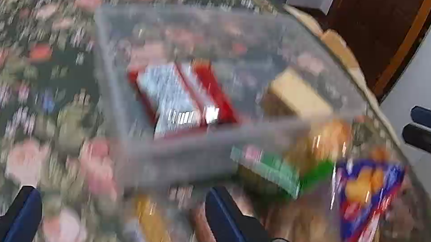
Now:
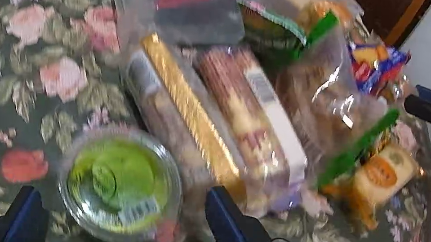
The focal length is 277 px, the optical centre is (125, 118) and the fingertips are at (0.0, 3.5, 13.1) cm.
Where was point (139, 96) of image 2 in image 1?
out of view
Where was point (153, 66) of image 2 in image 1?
[146, 240]
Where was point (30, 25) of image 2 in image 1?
[28, 167]
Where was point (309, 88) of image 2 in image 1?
[296, 236]
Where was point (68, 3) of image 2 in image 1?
[63, 137]
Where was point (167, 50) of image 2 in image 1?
[160, 217]
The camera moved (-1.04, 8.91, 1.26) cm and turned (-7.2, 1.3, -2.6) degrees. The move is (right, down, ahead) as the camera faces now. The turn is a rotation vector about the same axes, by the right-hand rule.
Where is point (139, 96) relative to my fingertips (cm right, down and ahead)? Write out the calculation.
Match in image 1: out of view, so can't triangulate
Estimated depth ≈ 17.0 cm
Right of the camera = (x - centre x) · depth / focal length = (139 - 125) · 17.0 / 277 = 0.9 cm
Down from the camera = (y - centre y) · depth / focal length = (96 - 118) · 17.0 / 277 = -1.4 cm
From the fingertips = (right, down, depth) - fingertips = (0.9, -1.4, 17.0) - (0.0, 3.5, 13.1) = (0.9, -4.9, 3.9) cm
Between the fingers? no
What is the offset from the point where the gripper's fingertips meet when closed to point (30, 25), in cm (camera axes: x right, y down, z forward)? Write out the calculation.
Match in image 1: (28, 167)
Lens distortion: too large to triangulate
Estimated depth ≈ 21.6 cm
Right of the camera ≈ -8.0 cm
Down from the camera ≈ -7.9 cm
From the fingertips = (right, down, depth) - fingertips = (-8.0, -7.9, 21.6) - (0.0, 3.5, 13.1) = (-8.0, -11.4, 8.5) cm
Between the fingers? no
